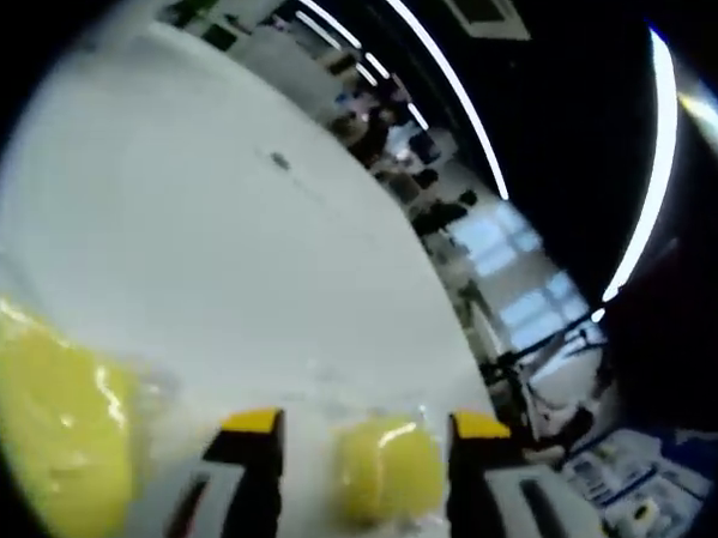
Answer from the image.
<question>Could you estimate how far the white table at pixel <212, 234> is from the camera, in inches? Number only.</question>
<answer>6.2</answer>
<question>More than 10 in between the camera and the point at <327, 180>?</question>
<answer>yes</answer>
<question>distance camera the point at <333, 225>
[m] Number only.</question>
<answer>0.345</answer>
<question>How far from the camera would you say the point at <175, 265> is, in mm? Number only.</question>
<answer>119</answer>
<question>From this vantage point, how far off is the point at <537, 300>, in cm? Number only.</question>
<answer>349.7</answer>
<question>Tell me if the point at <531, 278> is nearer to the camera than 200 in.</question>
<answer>yes</answer>
